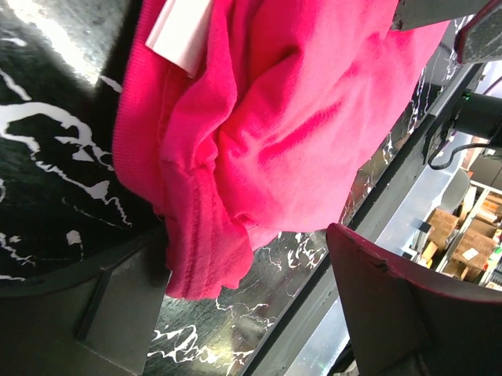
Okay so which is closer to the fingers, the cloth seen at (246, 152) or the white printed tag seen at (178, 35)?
The cloth
